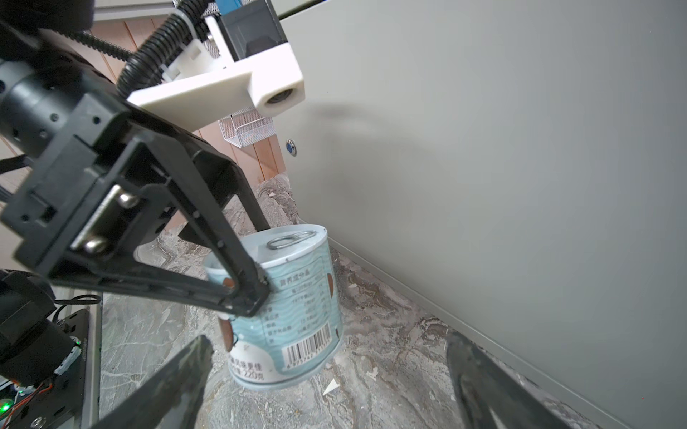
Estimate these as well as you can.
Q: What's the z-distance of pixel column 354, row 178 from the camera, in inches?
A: 12 inches
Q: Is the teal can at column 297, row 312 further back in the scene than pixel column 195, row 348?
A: yep
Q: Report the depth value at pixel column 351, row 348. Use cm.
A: 29 centimeters
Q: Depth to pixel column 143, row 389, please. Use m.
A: 0.07 meters
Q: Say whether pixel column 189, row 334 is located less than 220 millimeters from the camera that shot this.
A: nope
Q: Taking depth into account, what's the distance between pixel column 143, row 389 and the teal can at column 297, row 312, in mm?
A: 66 millimeters
